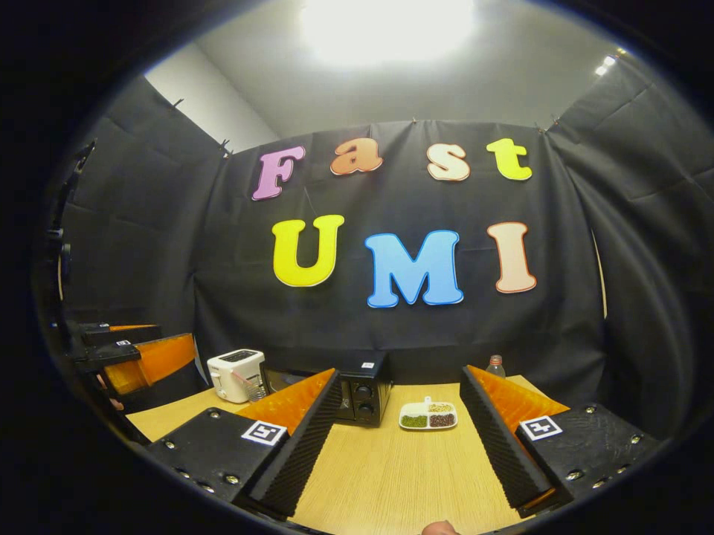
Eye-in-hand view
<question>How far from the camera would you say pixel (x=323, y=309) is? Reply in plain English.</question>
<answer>86.6 centimetres.</answer>
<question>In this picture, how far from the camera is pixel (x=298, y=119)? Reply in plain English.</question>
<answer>It's 230.1 centimetres away.</answer>
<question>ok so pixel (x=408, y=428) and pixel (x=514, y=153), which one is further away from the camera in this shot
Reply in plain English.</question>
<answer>Pixel (x=514, y=153) is the farther one.</answer>
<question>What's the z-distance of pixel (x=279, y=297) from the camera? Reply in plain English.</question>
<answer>About 92.2 centimetres from the camera.</answer>
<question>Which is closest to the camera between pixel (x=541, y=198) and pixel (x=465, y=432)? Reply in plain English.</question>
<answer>Pixel (x=465, y=432) is closer.</answer>
